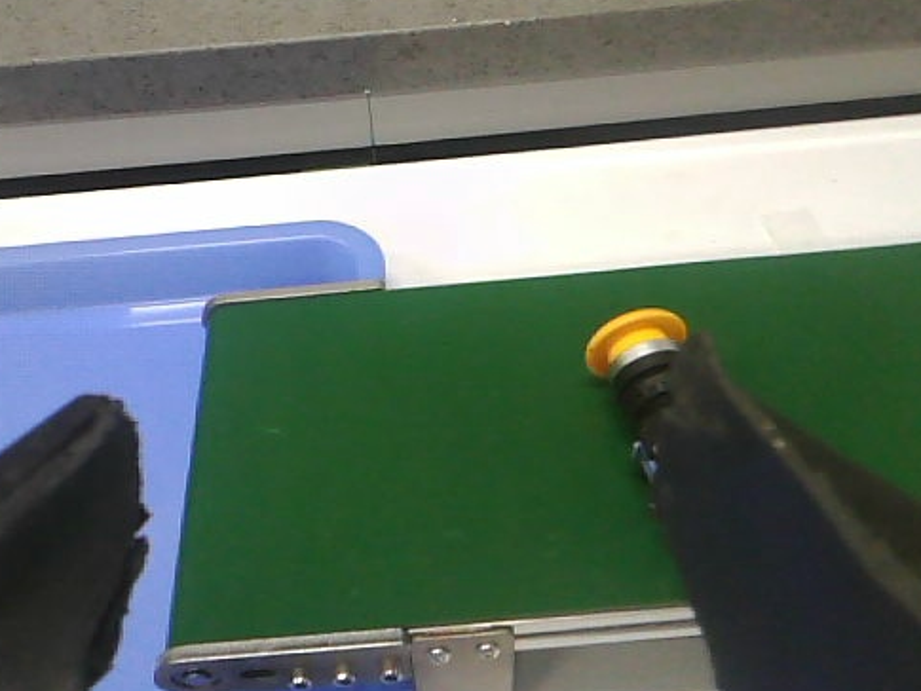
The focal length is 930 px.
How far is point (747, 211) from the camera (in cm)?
52.4
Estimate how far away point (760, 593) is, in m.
0.092
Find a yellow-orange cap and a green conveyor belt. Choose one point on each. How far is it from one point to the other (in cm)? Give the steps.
Yellow-orange cap: pixel (648, 323), depth ≈ 34.5 cm
Green conveyor belt: pixel (411, 464), depth ≈ 33.8 cm
Difference in the image plane ≈ 10.1 cm
Depth difference = 34.5 - 33.8 = 0.7 cm
Distance = sqrt(difference in the image plane^2 + depth difference^2) = sqrt(10.1^2 + 0.7^2) = 10.1 cm
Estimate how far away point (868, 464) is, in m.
0.327
